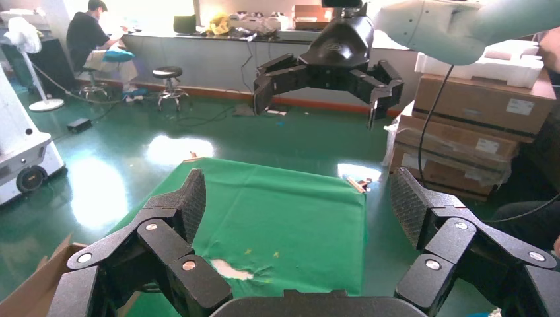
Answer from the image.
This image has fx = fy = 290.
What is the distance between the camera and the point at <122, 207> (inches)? around 76.9 inches
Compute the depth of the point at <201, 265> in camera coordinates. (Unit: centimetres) around 8.6 centimetres
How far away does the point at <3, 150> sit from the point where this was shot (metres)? around 1.838 metres
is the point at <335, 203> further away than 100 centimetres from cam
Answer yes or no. no
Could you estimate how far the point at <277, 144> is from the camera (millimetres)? around 2657 millimetres
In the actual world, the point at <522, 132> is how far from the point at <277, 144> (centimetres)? around 175.0 centimetres
